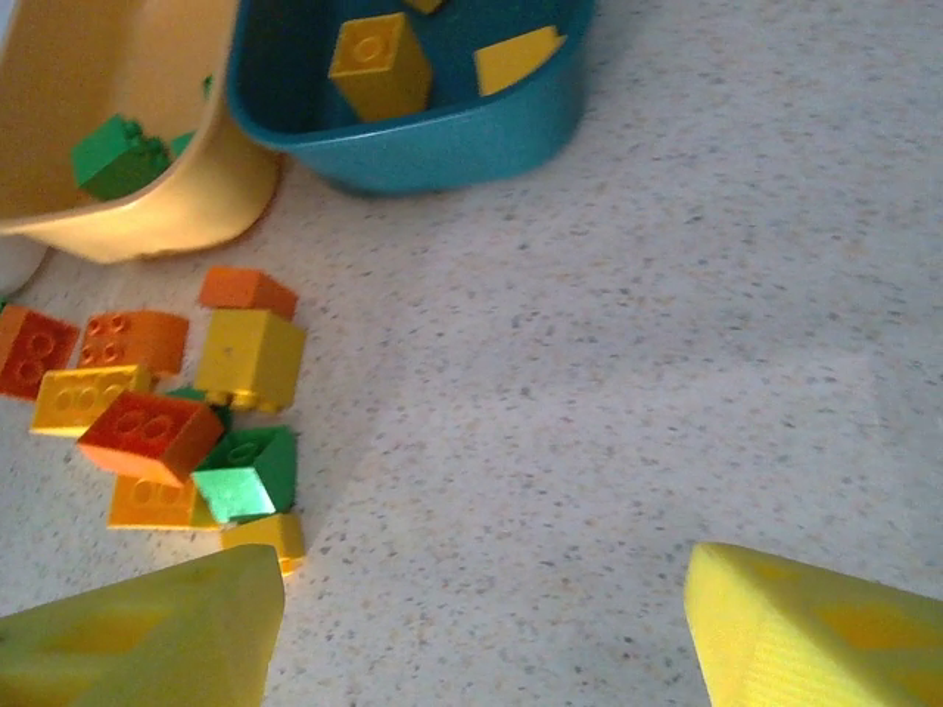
Best lateral move for the gripper to clear the smaller yellow brick near <280, 530>: right.
Best lateral move for the gripper to clear the green lego near <246, 477>: right.
